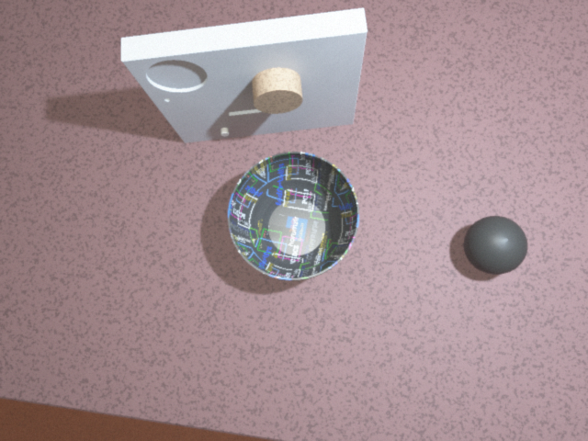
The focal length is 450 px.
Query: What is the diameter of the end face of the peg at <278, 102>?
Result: 4 centimeters.
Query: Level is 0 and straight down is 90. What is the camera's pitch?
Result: 77 deg.
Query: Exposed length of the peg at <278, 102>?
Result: 2 centimeters.
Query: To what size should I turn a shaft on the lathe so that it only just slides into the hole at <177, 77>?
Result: 5 centimeters.
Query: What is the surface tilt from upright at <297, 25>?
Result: 90 deg.
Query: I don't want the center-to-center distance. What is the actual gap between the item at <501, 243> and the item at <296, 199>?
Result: 11 centimeters.
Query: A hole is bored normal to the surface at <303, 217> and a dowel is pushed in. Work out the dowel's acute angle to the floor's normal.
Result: 0 deg.
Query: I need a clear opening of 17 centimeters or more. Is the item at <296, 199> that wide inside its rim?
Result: No.
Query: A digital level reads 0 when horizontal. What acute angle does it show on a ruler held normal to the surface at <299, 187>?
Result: 44 deg.
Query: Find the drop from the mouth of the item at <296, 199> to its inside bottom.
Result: 6 centimeters.
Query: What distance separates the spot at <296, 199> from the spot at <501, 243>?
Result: 20 centimeters.
